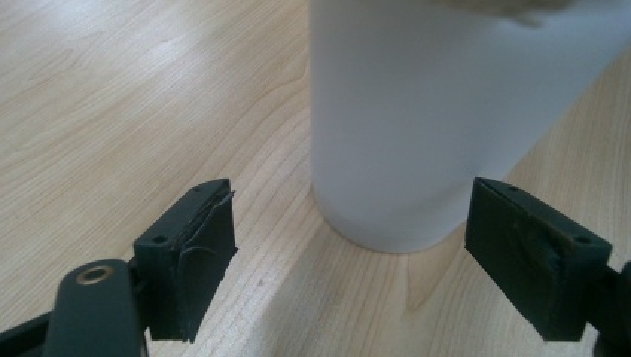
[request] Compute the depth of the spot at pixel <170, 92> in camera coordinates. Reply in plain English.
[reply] The spot at pixel <170, 92> sits about 8.3 in away.
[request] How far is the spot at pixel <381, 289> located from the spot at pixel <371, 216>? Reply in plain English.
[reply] About 1.5 in apart.
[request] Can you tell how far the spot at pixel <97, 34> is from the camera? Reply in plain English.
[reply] Estimated at 9.6 in.
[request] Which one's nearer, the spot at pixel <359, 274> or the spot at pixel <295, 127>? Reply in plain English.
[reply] The spot at pixel <359, 274>, by the look of it.
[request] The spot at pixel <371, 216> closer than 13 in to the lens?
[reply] Yes.
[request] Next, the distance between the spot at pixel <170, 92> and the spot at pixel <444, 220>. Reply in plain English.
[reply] My estimate is 7.3 in.
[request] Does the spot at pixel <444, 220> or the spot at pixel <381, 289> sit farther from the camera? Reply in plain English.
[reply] The spot at pixel <381, 289>, I'd say.
